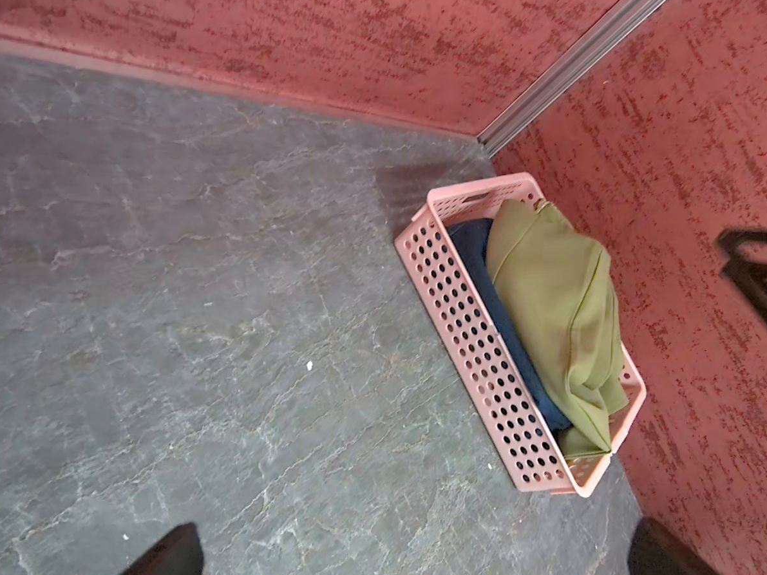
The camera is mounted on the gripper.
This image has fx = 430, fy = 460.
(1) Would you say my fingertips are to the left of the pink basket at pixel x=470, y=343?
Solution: Yes.
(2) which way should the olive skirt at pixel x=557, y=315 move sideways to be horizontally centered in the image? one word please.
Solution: left
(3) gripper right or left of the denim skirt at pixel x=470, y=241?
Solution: left
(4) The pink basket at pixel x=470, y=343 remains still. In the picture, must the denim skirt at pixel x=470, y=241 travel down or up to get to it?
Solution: down
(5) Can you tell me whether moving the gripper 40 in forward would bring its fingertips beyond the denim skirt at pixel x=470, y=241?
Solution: Yes.
